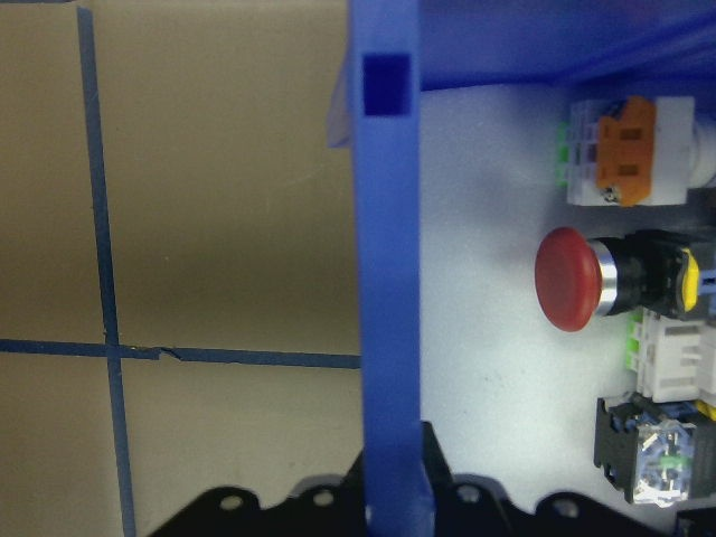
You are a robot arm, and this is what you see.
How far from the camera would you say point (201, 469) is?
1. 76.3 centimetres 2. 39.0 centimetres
2
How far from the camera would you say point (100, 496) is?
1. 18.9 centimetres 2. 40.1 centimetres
2
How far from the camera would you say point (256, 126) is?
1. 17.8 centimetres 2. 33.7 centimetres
2
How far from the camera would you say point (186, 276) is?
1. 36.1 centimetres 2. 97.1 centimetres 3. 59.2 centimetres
1
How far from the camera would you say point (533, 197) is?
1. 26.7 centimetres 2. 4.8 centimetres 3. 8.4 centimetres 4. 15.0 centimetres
1
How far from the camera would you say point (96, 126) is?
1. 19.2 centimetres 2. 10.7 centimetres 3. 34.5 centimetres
3
